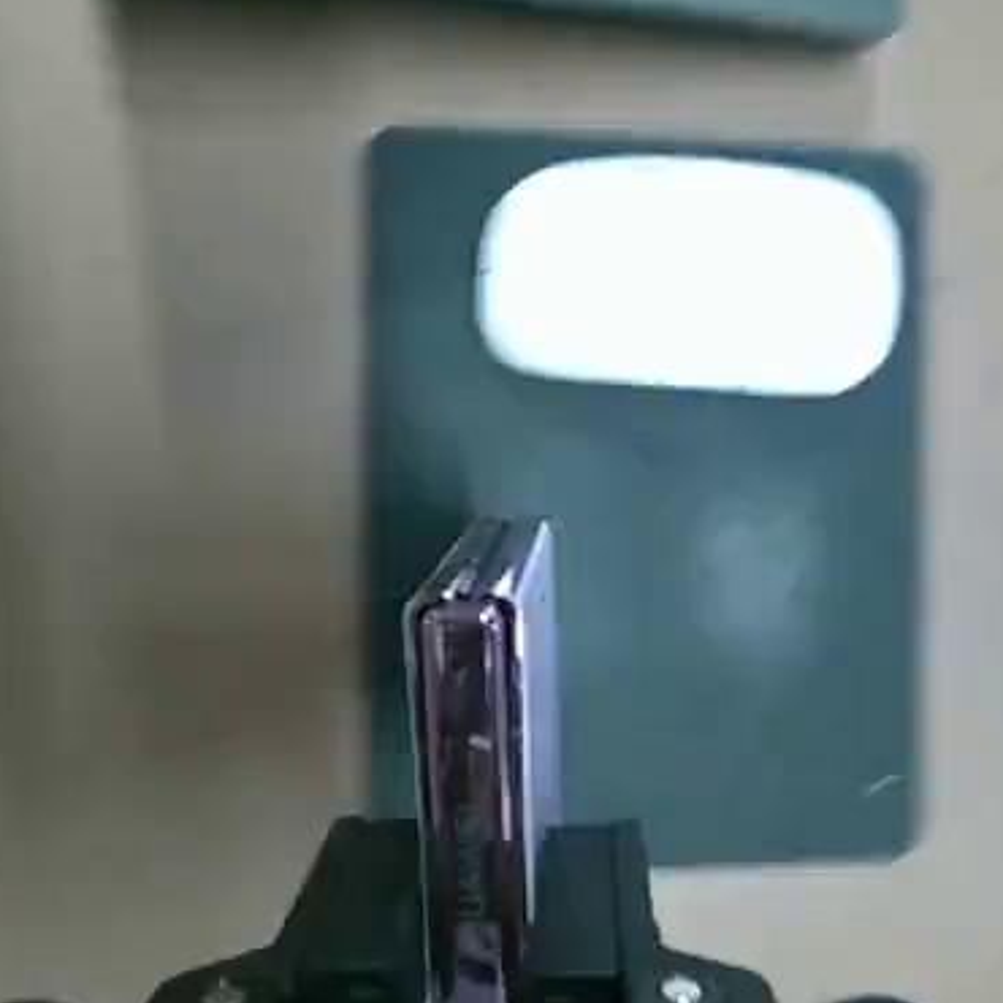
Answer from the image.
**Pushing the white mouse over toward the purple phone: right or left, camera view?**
Left

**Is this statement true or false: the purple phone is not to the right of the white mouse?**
True

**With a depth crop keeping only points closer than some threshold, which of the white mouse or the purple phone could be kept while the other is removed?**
The purple phone

